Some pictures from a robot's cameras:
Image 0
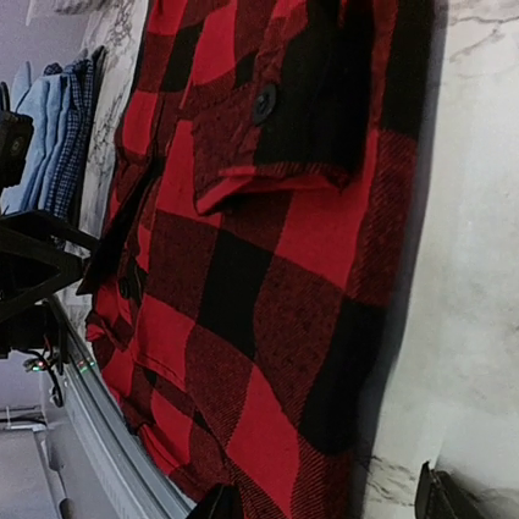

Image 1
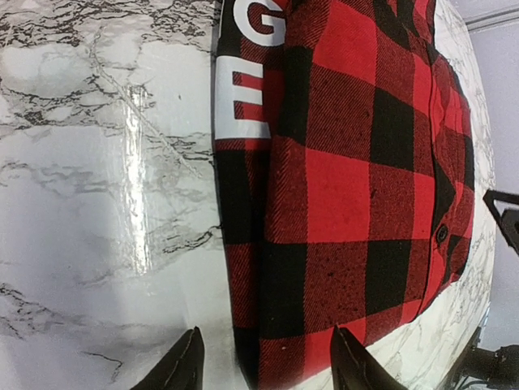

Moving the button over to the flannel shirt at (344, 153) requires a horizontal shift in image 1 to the left.
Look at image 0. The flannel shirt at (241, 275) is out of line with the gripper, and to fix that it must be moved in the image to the right.
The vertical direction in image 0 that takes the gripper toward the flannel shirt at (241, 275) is up.
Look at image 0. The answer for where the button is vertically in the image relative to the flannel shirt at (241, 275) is up.
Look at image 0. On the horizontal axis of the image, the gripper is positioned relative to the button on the right.
